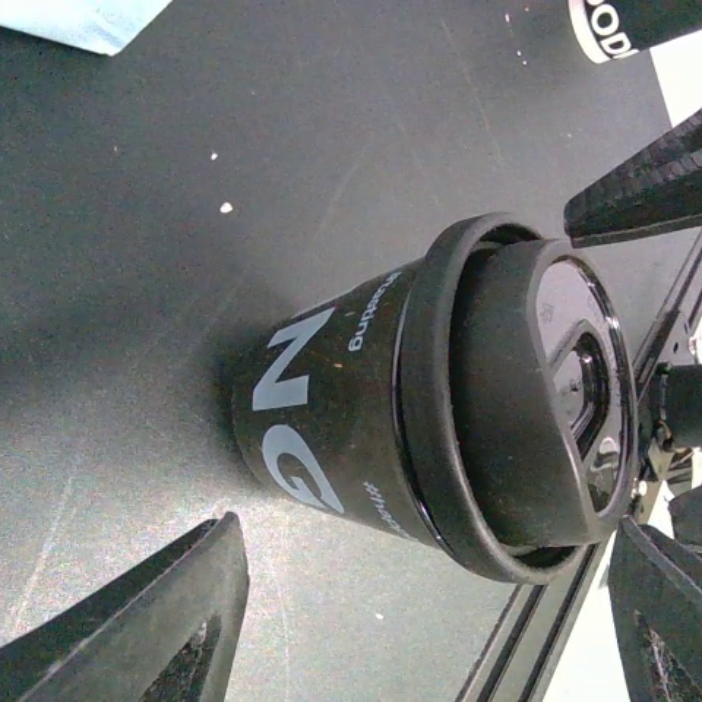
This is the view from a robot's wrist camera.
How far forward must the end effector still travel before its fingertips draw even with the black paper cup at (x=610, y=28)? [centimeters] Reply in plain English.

That'd be 39.1 centimetres.

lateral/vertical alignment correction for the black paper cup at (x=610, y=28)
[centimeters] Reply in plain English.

I'd say 12.4 centimetres right and 10.7 centimetres up.

